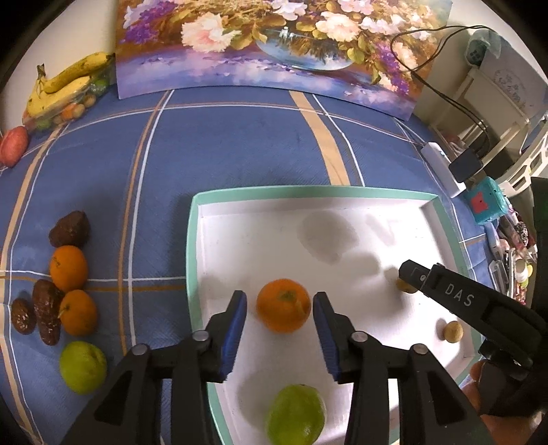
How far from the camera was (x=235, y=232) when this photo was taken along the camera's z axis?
167mm

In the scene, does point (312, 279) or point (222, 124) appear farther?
point (222, 124)

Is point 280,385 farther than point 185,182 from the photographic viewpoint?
No

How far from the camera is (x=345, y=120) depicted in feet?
0.920

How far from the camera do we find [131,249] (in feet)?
0.468

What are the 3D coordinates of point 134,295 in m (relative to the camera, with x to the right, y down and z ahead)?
(-0.110, 0.042, 0.130)

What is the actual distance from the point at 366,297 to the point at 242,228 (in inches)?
4.83

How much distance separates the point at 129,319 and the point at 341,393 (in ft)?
0.576

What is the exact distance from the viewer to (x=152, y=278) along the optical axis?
0.456 ft

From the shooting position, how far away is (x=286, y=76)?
27.0cm

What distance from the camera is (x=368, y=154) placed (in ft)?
0.827

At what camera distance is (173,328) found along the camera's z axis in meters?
0.129

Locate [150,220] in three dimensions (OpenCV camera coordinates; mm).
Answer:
(-108, -17, 155)

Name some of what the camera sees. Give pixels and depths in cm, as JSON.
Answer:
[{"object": "tray", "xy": [308, 192], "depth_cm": 17.2}, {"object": "orange", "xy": [283, 305], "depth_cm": 12.1}]

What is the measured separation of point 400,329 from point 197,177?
0.241m

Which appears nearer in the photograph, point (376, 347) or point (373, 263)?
point (376, 347)

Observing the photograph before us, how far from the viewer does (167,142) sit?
18.9cm

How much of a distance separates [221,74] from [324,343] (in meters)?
0.363
